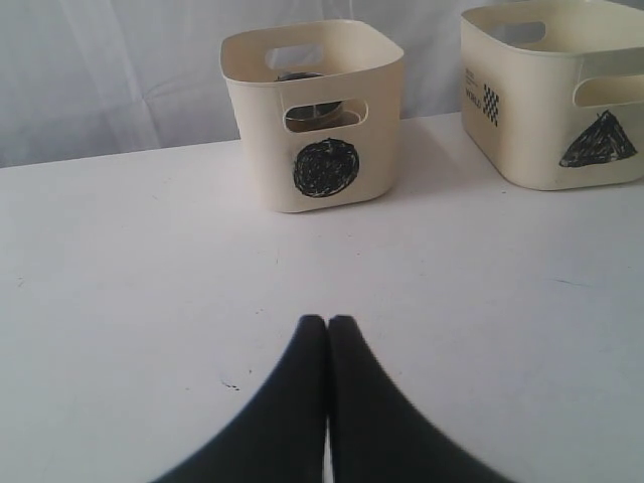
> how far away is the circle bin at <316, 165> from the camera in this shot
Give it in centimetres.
Its depth is about 48.7 cm.
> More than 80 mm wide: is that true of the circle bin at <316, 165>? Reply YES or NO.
YES
